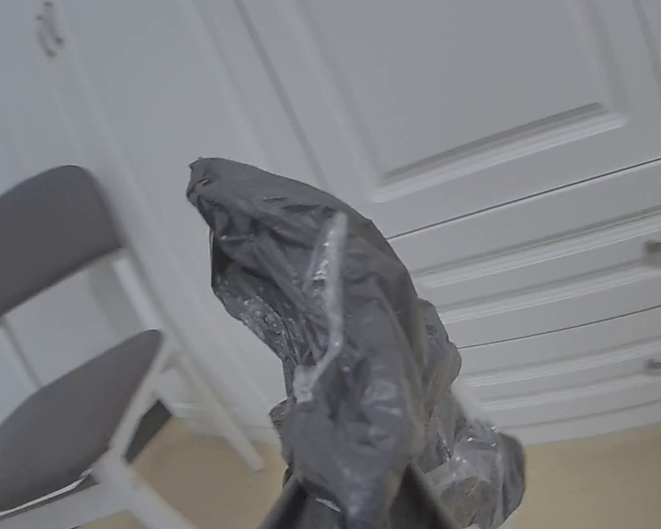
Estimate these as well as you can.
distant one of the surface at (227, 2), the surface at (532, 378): The surface at (532, 378).
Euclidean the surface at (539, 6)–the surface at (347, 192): 29.3 cm.
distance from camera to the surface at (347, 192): 40.4 cm.
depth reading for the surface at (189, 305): 63.0 cm.
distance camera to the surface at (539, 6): 23.6 cm.
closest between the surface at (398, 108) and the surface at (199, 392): The surface at (398, 108).
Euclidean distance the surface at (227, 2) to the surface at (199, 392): 68.2 cm.
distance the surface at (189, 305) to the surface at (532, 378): 60.7 cm.
